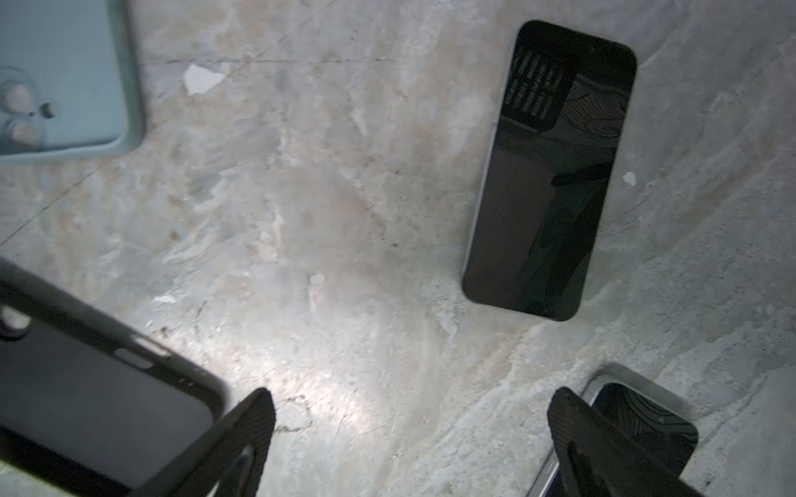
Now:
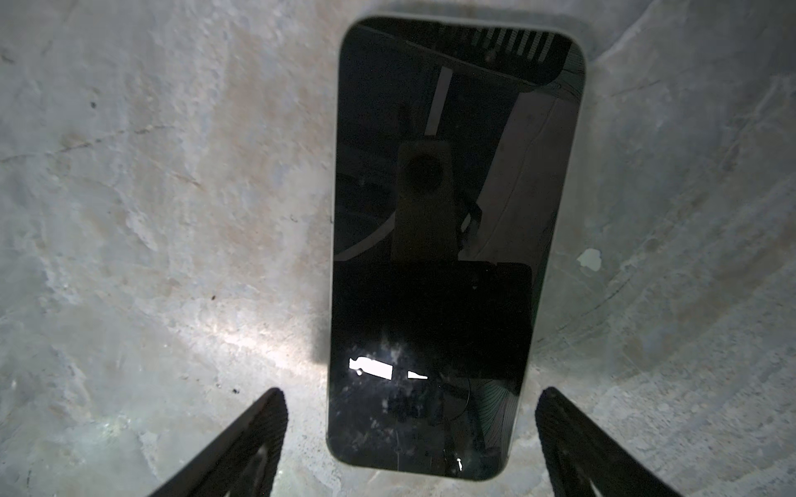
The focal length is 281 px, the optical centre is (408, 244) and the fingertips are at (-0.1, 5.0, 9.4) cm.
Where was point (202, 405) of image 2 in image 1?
[367, 254]
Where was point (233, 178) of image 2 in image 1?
[428, 97]
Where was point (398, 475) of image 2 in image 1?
[501, 323]
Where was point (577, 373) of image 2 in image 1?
[620, 253]
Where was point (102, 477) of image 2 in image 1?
[267, 311]
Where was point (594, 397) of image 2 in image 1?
[629, 271]
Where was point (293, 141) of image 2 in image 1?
[469, 81]
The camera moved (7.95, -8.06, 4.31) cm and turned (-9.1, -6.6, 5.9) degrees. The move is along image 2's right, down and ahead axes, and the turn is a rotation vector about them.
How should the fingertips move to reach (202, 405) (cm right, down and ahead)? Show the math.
Match in image 1: (367, 254)
Lens distortion: small
Without the rotation = (367, 254) rotated by (9.1, 6.6, -5.9) degrees = (398, 212)
Shift in x = 398 - 202 = 196 px
Pixels from centre = 398 - 408 = -10 px
Depth = (focal length · move right - pixels from centre · move ahead) / shift = (281 · 7.95 - (-10) · 4.31) / 196 = (2233.95 - (-43.1)) / 196 = 2277.05 / 196 = 11.6 cm
Right of the camera ≈ -8.6 cm
Down from the camera ≈ 6.2 cm
Offset = (right, down, depth) - fingertips = (-8.6, 6.2, 11.6) - (-0.1, 5.0, 9.4) = (-8.5, 1.2, 2.2) cm
Would closing now pinch that exact spot? no
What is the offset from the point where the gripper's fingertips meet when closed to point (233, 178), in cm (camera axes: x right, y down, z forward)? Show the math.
Match in image 1: (428, 97)
Lens distortion: small
Without the rotation = (428, 97) rotated by (9.1, 6.6, -5.9) degrees = (445, 29)
Shift in x = 445 - 233 = 212 px
Pixels from centre = 445 - 408 = 37 px
Depth = (focal length · move right - pixels from centre · move ahead) / shift = (281 · 7.95 - 37 · 4.31) / 212 = (2233.95 - 159.47) / 212 = 2074.48 / 212 = 9.8 cm
Right of the camera = (x - centre x) · depth / focal length = (233 - 408) · 9.8 / 281 = -6.1 cm
Down from the camera = (y - centre y) · depth / focal length = (178 - 244) · 9.8 / 281 = -2.3 cm
Offset = (right, down, depth) - fingertips = (-6.1, -2.3, 9.8) - (-0.1, 5.0, 9.4) = (-6.0, -7.3, 0.4) cm
Would closing now pinch that exact spot? no
